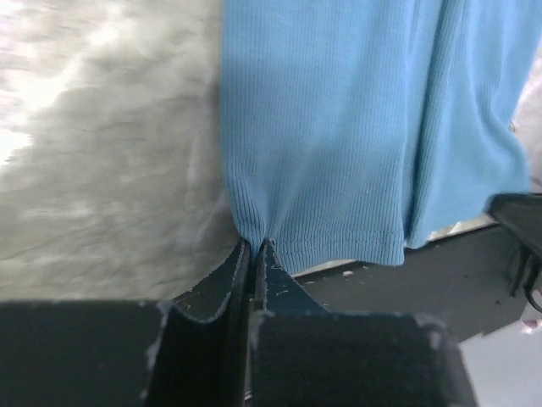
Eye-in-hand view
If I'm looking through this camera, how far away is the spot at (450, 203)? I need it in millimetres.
roughly 204 millimetres
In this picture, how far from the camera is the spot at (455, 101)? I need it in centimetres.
roughly 17.5 centimetres
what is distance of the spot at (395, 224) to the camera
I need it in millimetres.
roughly 170 millimetres
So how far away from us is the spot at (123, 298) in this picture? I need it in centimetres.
roughly 13.7 centimetres
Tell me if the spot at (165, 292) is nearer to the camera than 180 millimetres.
yes
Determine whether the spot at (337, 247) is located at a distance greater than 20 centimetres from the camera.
no
